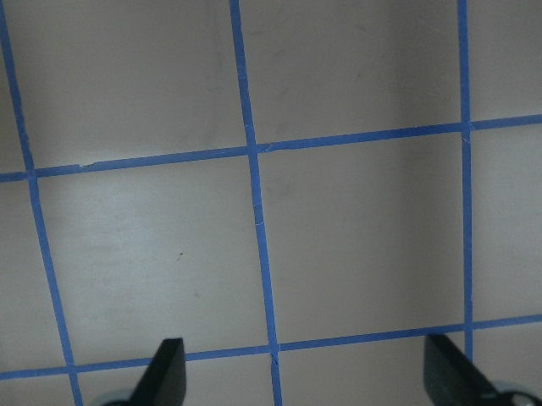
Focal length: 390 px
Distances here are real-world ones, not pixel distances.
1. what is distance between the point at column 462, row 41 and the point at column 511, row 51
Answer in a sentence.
The direct distance between the point at column 462, row 41 and the point at column 511, row 51 works out to 56 millimetres.
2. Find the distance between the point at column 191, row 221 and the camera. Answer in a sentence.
Seen from the camera, the point at column 191, row 221 lies at a depth of 450 millimetres.
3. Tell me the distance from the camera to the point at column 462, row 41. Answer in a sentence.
From where the picture was taken, the point at column 462, row 41 is about 423 millimetres away.
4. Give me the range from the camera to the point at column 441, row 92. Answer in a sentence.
The point at column 441, row 92 lies at roughly 432 millimetres from the camera.
